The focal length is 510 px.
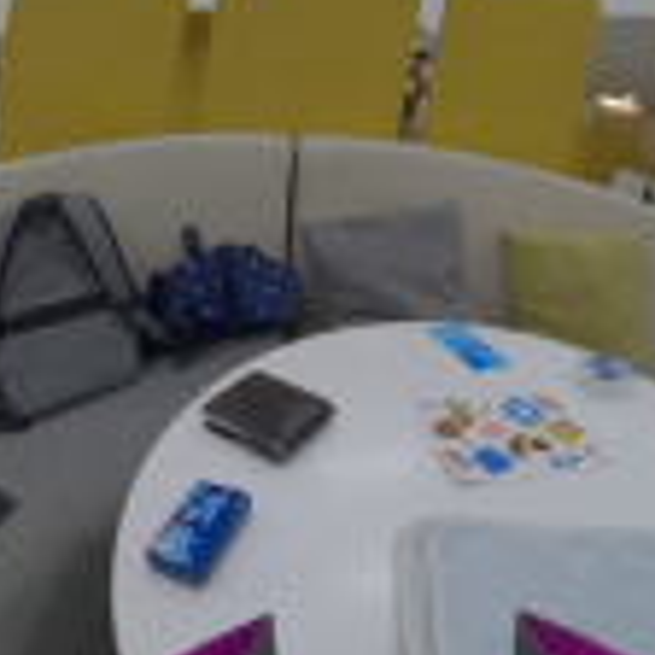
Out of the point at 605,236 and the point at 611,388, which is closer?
the point at 611,388

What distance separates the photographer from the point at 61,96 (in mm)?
1114

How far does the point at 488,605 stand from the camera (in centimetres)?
33.9

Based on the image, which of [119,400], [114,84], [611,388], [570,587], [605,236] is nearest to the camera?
[570,587]

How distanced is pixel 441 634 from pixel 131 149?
1.16m

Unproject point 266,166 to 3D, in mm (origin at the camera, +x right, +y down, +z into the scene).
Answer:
(-164, -415, 1262)

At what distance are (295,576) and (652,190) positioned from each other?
720.5 centimetres

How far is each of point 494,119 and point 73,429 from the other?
140.2 cm

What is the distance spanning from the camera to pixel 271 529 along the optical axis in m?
0.41

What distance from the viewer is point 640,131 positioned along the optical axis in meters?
7.05

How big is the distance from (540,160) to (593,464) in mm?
1310

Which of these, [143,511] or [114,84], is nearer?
[143,511]

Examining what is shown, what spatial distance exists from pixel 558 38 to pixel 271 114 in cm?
93.6

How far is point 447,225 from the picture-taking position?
4.315ft

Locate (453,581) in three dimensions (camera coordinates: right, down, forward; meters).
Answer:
(0.098, 0.201, 0.363)

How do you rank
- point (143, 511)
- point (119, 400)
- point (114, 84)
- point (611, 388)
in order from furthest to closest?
point (114, 84)
point (119, 400)
point (611, 388)
point (143, 511)

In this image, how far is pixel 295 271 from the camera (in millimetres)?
1244

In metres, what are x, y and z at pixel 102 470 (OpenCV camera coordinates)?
(-0.389, 0.222, 0.786)

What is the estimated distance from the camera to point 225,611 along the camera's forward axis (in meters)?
0.33

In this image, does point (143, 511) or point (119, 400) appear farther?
point (119, 400)

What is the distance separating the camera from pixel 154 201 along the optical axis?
3.834 ft

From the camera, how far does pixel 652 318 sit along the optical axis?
127.1cm

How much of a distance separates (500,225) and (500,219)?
0.02 metres
